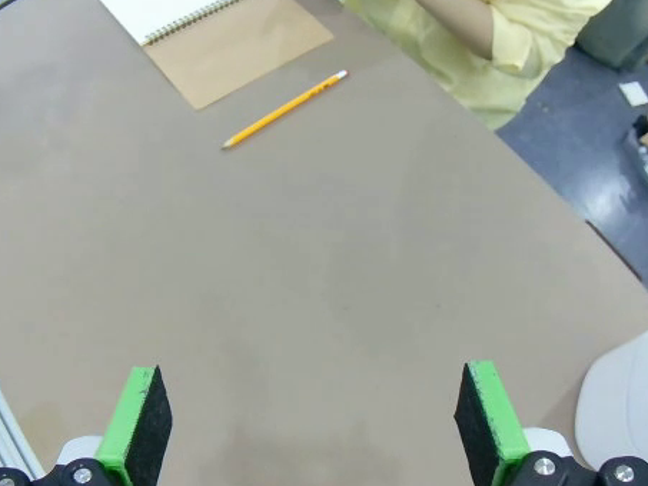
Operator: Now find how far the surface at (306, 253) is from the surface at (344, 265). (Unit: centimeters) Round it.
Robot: 4
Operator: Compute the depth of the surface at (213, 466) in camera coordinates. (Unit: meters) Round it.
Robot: 0.41
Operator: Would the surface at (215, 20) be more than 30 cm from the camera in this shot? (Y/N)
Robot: Y.
